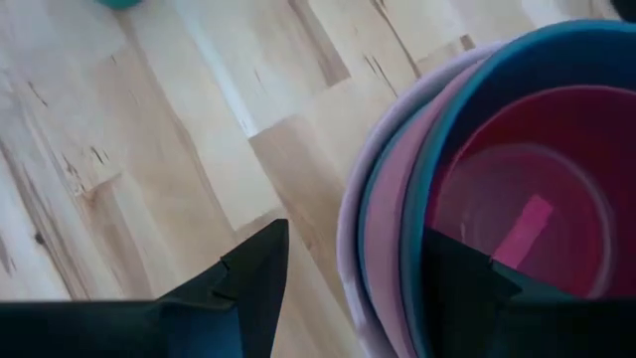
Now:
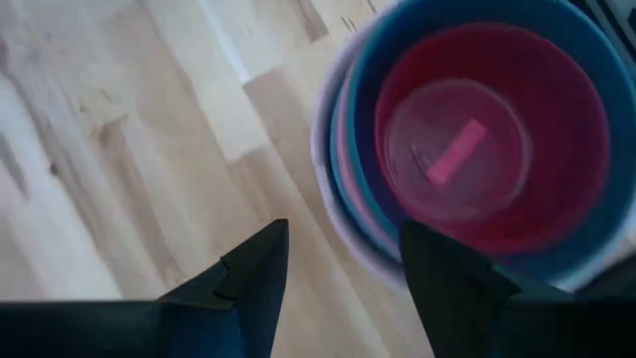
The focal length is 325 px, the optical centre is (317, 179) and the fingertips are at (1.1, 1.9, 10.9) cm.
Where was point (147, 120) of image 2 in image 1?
[141, 180]
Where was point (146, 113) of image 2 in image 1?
[140, 172]
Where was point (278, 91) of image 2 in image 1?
[290, 147]
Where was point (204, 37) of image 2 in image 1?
[203, 80]
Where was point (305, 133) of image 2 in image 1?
[323, 198]
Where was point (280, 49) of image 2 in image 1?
[293, 96]
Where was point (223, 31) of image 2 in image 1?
[226, 75]
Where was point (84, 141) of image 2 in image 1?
[72, 204]
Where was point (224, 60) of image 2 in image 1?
[226, 109]
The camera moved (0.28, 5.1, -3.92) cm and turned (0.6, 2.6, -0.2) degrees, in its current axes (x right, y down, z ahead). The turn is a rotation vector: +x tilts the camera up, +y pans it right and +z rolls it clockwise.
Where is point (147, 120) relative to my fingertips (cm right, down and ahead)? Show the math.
Same point in image 1: (141, 180)
Lens distortion: small
With the camera's turn undone = (141, 180) rotated by (-0.6, -2.6, 0.2) degrees = (121, 183)
Disparity in y = 183 - 120 = 63 px
Pixels from centre = 183 - 179 = 4 px
Depth = (focal length * move down - pixels from centre * move ahead) / disparity = (325 * 5.1 - 4 * (-3.92)) / 63 = (1657.5 - (-15.68)) / 63 = 1673.18 / 63 = 26.6 cm
Right of the camera = (x - centre x) * depth / focal length = (147 - 317) * 26.6 / 325 = -13.9 cm
Down from the camera = (y - centre y) * depth / focal length = (120 - 179) * 26.6 / 325 = -4.8 cm
Offset = (right, down, depth) - fingertips = (-13.9, -4.8, 26.6) - (1.1, 1.9, 10.9) = (-15.0, -6.7, 15.7) cm
Between the fingers? no
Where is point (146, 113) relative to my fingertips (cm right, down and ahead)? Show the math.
Same point in image 1: (140, 172)
Lens distortion: small
With the camera's turn undone = (140, 172) rotated by (-0.6, -2.6, 0.2) degrees = (120, 175)
Disparity in y = 175 - 113 = 62 px
Pixels from centre = 175 - 179 = -4 px
Depth = (focal length * move down - pixels from centre * move ahead) / disparity = (325 * 5.1 - (-4) * (-3.92)) / 62 = (1657.5 - 15.68) / 62 = 1641.82 / 62 = 26.5 cm
Right of the camera ≈ -14.1 cm
Down from the camera ≈ -5.4 cm
Offset = (right, down, depth) - fingertips = (-14.1, -5.4, 26.5) - (1.1, 1.9, 10.9) = (-15.2, -7.3, 15.6) cm
Between the fingers? no
